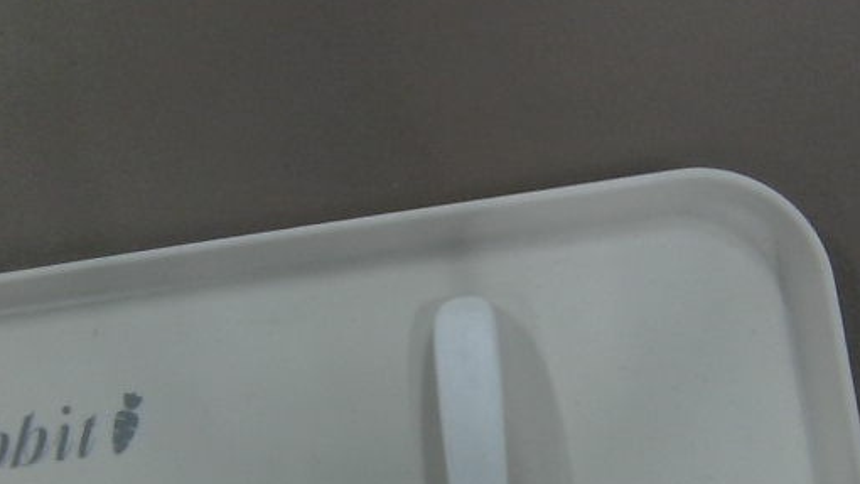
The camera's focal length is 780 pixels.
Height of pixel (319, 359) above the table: 0.0 in
